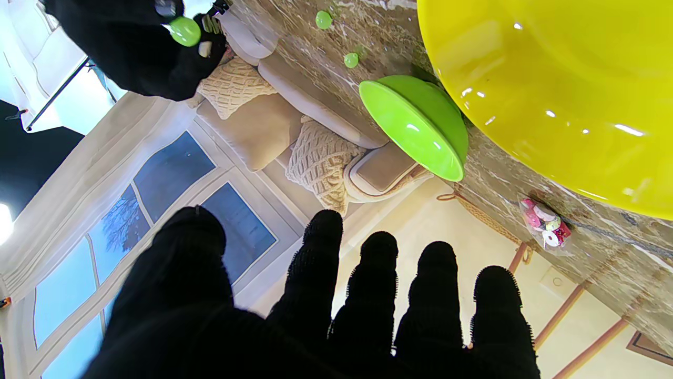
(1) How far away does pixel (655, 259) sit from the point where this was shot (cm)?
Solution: The camera is 23.6 centimetres from pixel (655, 259).
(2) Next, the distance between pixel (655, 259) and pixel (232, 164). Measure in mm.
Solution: 734 millimetres or so.
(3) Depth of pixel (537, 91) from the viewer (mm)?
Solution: 150 millimetres, roughly.
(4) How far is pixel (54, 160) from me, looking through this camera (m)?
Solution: The depth is 2.048 metres.
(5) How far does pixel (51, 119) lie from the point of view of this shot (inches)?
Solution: About 65.9 inches.
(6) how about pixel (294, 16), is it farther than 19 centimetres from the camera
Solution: Yes
